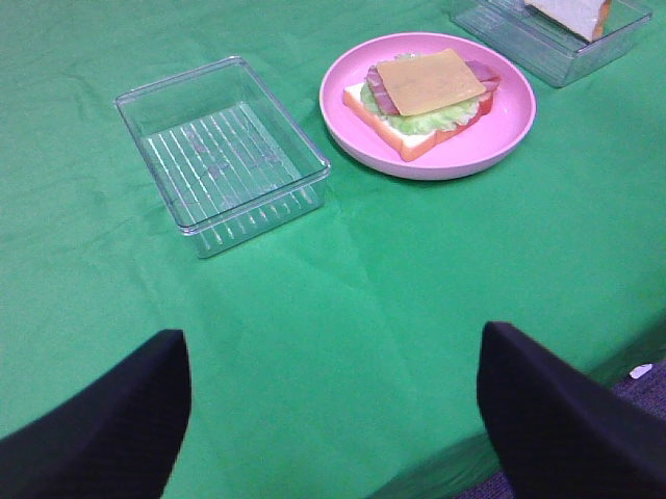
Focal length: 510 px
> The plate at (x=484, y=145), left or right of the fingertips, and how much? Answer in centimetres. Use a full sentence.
The side-to-side move that centers the gripper on the plate is 15.4 cm to the right.
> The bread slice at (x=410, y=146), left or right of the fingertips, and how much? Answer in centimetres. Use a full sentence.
The side-to-side move that centers the gripper on the bread slice at (x=410, y=146) is 8.0 cm to the right.
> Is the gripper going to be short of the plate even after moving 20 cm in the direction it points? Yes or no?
yes
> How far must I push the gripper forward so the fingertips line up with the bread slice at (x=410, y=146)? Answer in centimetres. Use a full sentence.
Projected onto the approach axis, the distance from the fingertips to the bread slice at (x=410, y=146) comes to 37.2 cm.
